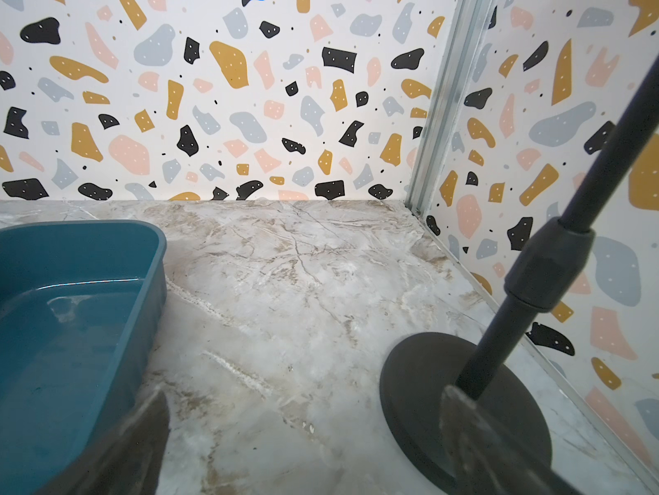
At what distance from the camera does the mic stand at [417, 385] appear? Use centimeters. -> 21.5 cm
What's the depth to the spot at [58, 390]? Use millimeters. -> 179 mm
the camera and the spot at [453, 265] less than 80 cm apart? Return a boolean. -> true
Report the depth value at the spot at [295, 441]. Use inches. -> 7.4 in
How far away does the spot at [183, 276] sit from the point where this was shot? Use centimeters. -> 29.4 cm
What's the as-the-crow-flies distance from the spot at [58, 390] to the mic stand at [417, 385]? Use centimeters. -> 25.9 cm
